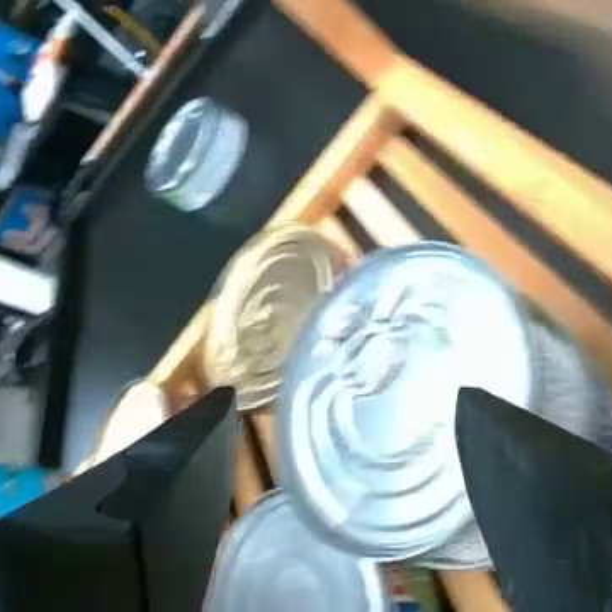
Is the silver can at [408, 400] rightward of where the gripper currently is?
Yep
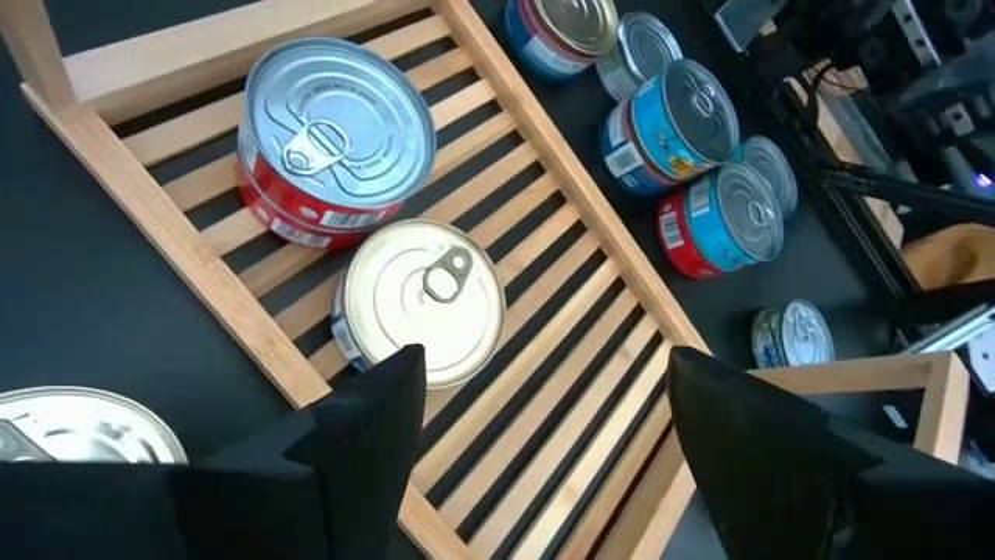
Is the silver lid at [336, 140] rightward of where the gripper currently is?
Nope
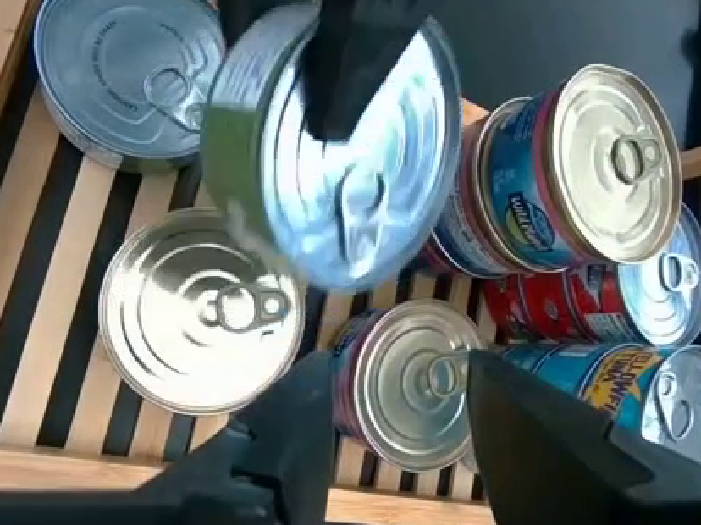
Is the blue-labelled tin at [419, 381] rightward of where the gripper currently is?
Yep
